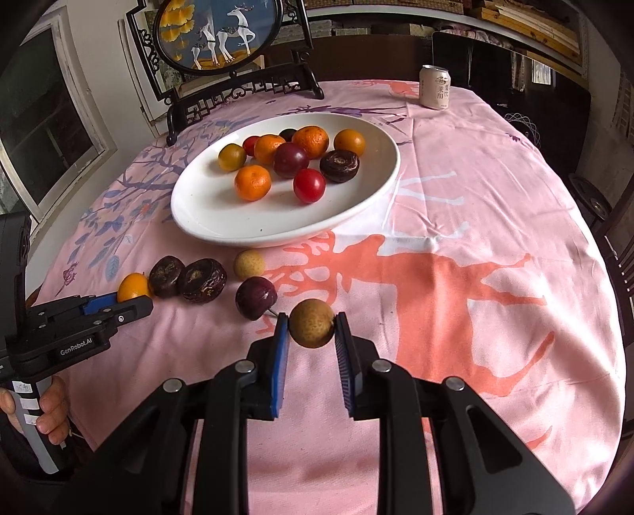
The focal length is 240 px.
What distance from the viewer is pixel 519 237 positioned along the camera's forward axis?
6.74 inches

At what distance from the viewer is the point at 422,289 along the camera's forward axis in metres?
0.160

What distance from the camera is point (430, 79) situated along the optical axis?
33.2 centimetres

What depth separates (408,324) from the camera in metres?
0.149

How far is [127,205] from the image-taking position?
0.328 metres

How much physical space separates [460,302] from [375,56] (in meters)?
1.194

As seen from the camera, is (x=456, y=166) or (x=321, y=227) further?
(x=456, y=166)

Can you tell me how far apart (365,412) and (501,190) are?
0.277 m

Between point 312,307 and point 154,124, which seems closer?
point 312,307

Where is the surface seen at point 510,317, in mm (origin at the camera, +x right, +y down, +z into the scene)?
(143, 43, 131)

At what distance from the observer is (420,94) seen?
15.01 inches

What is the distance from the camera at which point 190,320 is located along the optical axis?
178 millimetres

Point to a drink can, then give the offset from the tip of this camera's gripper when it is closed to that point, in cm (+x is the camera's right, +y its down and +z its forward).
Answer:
(434, 86), offset (23.1, -36.7, 20.9)

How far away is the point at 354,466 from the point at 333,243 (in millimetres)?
168

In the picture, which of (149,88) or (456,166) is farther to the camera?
(149,88)

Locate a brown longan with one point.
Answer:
(311, 323)

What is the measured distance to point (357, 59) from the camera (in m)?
0.854

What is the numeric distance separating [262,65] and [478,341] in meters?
1.414

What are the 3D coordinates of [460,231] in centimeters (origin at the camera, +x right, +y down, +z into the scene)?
(13.2, -2.4, 19.0)

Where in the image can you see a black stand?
(222, 35)
